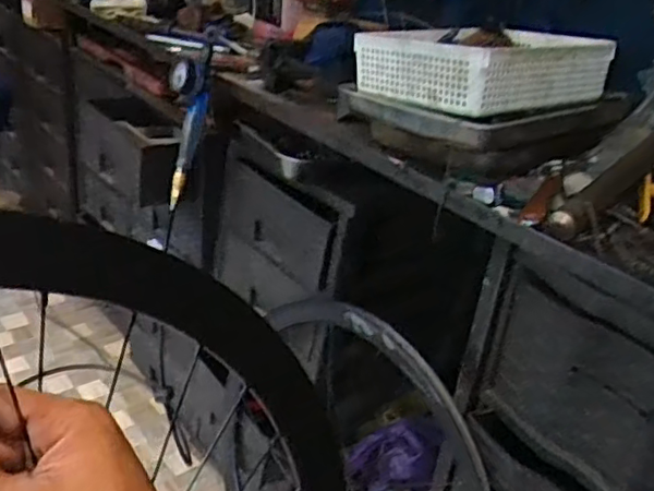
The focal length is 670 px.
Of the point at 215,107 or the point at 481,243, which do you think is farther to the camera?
the point at 215,107

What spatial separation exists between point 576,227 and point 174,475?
1094 millimetres

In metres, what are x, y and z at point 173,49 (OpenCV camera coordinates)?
(-0.312, -0.398, 1.372)

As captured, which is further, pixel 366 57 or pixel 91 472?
pixel 366 57

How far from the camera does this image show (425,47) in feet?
2.900

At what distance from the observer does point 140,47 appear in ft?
5.000

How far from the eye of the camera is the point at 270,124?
3.881 ft

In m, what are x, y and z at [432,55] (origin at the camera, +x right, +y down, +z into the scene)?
(0.136, -0.247, 0.875)

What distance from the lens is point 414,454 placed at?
1198mm

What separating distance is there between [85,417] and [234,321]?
5.36 inches

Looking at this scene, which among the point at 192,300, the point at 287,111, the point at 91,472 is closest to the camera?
the point at 91,472

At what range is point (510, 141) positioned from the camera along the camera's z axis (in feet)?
2.826

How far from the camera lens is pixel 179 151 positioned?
124.1cm

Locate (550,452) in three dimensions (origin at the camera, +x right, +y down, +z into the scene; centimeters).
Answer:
(27.9, 25.8, 84.1)

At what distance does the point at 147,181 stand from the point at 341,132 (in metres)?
0.428

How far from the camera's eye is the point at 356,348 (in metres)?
1.213

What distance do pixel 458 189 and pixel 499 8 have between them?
1.509 feet

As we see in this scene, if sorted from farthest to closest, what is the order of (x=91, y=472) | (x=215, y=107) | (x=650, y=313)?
(x=215, y=107), (x=650, y=313), (x=91, y=472)

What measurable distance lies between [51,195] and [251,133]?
47.14 inches

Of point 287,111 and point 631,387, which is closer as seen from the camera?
point 631,387

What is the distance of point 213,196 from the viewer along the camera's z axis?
4.417 ft

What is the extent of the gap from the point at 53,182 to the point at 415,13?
128.8 cm

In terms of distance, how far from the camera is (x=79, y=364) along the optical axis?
1.828 m
